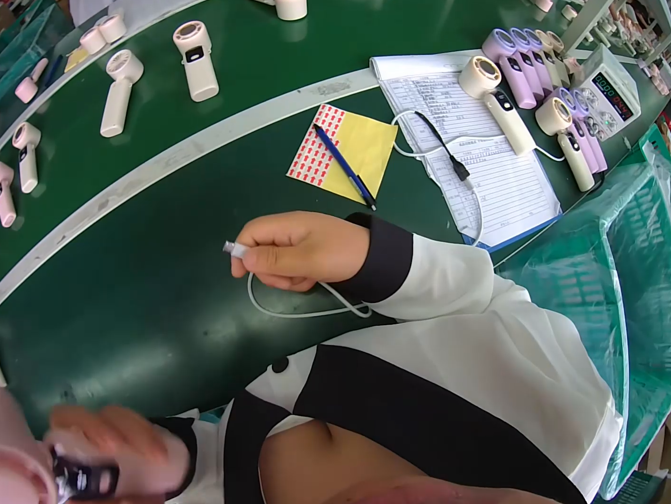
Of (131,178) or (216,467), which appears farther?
(131,178)

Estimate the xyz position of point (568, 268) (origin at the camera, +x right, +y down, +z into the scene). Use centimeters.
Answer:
(40.7, 2.7, 38.5)

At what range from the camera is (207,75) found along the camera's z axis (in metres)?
0.34

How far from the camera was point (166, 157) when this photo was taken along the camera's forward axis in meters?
0.34

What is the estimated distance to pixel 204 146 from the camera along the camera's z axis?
0.34 meters

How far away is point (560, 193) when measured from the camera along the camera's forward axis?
0.37 m

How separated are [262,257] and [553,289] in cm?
50.9

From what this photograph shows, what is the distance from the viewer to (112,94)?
0.32m

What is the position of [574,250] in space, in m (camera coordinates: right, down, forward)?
(0.400, -0.003, 0.362)

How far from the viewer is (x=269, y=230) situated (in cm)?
22.1

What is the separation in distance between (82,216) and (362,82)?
18.29 inches

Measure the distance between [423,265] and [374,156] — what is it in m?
0.17

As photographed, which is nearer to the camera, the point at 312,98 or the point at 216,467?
the point at 216,467

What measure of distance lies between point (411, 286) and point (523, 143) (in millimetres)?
321

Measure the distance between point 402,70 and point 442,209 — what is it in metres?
0.23

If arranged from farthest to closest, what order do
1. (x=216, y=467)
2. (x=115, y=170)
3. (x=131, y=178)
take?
1. (x=115, y=170)
2. (x=131, y=178)
3. (x=216, y=467)

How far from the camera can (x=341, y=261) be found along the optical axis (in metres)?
0.22

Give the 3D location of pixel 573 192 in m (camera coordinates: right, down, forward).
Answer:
(0.423, -0.104, 0.377)

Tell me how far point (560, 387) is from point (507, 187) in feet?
1.06

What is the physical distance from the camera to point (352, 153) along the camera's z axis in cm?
35.2

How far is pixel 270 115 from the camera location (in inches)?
13.98

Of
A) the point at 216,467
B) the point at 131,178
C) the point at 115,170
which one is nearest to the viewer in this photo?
the point at 216,467

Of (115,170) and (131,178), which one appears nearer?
(131,178)
